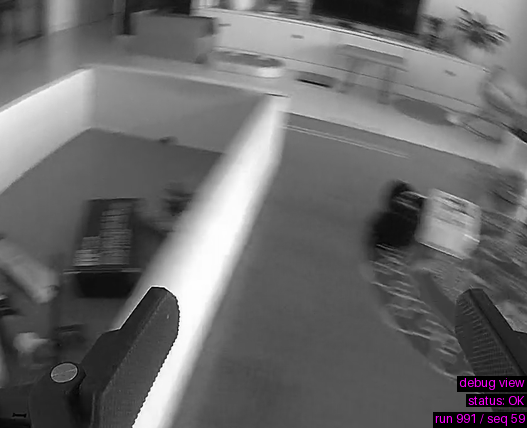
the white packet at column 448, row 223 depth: 39.9 centimeters
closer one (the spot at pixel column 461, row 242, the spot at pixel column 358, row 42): The spot at pixel column 461, row 242
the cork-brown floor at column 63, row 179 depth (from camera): 44.2 centimeters
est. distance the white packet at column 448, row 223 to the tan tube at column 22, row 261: 44.4 centimeters
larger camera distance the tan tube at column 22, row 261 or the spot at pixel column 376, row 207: The spot at pixel column 376, row 207
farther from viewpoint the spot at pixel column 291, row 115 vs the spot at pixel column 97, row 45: The spot at pixel column 97, row 45
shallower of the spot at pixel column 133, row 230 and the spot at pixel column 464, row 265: The spot at pixel column 133, row 230
